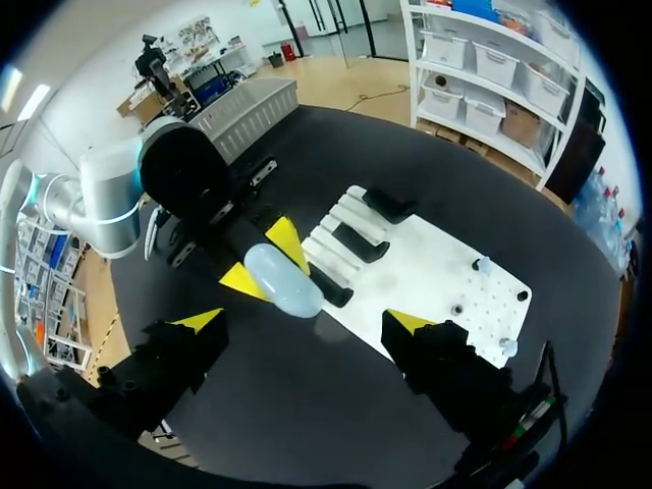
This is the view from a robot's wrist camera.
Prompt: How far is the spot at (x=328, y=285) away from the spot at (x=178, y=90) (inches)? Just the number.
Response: 95.7

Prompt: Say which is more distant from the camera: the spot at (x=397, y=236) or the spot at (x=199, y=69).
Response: spot at (x=199, y=69)

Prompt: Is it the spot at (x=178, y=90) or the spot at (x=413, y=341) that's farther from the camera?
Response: spot at (x=178, y=90)

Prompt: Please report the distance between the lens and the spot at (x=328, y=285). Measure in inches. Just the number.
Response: 8.5

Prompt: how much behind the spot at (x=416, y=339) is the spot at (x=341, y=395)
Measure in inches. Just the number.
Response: 4.3

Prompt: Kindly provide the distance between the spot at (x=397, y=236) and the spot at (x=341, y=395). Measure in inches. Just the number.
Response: 7.5

